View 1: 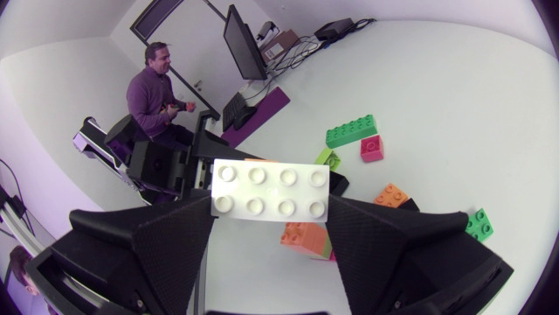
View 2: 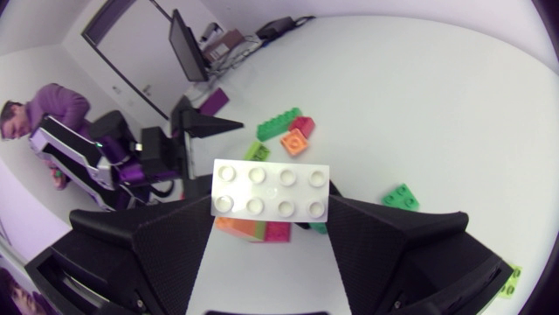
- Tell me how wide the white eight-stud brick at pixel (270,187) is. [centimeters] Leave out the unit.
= 3.4
